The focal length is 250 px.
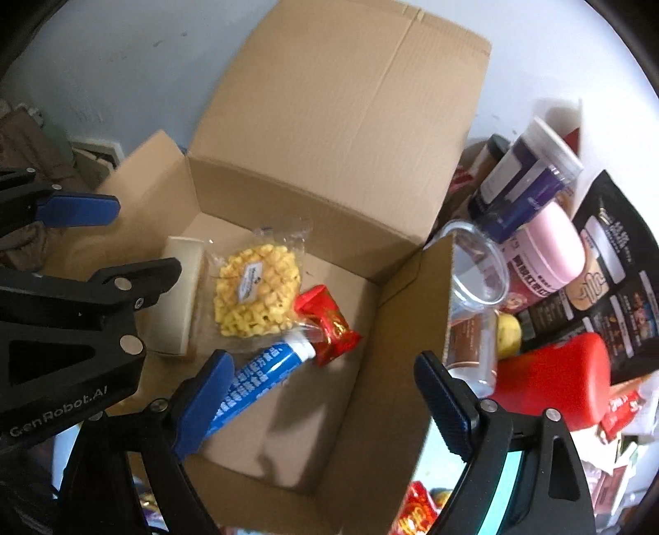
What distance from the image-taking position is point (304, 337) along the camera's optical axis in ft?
0.657

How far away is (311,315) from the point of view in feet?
0.692

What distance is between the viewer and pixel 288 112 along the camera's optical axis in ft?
0.575

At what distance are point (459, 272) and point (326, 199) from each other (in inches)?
5.09

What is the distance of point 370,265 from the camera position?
0.249 meters

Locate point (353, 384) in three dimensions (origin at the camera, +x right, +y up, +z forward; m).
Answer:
(0.026, -0.097, 0.222)

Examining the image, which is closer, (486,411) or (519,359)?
(486,411)

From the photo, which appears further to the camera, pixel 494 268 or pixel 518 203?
pixel 494 268

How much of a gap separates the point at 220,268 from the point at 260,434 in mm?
154

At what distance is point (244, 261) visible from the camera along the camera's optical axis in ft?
0.718

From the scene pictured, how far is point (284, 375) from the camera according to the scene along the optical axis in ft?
0.627

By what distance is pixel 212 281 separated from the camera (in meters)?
0.219

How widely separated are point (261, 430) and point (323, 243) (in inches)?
7.22

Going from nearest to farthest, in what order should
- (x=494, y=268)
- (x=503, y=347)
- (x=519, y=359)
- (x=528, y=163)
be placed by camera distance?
(x=528, y=163)
(x=494, y=268)
(x=519, y=359)
(x=503, y=347)

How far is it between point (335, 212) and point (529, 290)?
23.3cm

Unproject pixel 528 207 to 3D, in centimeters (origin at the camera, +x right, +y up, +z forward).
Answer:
(16.8, 6.0, 15.3)

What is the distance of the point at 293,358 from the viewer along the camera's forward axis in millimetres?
194
